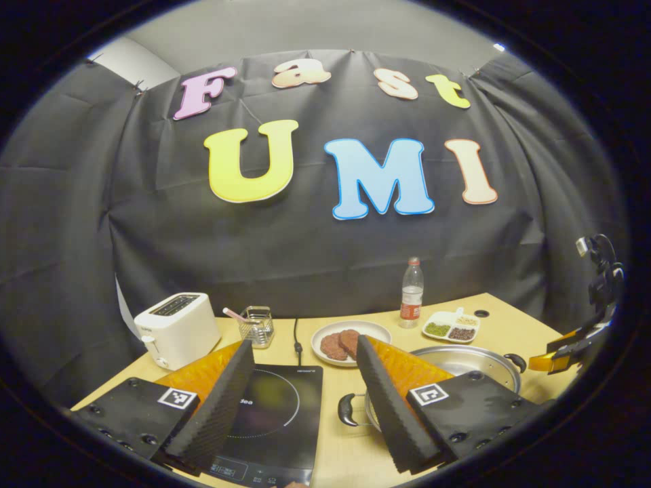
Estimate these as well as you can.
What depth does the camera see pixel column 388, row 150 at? 0.702 m, roughly.
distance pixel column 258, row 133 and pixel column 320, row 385 Around 0.869 m.
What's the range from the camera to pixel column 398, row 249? It's about 0.711 m away.
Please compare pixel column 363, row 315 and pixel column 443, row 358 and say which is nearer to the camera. It's pixel column 443, row 358.
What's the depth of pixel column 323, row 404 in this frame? Pixel column 323, row 404 sits about 0.306 m away.
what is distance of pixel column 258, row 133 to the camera I'd estimate 0.670 m.
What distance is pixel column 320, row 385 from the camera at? Maybe 0.319 m.
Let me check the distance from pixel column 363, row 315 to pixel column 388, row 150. Somewhere around 0.670 m.
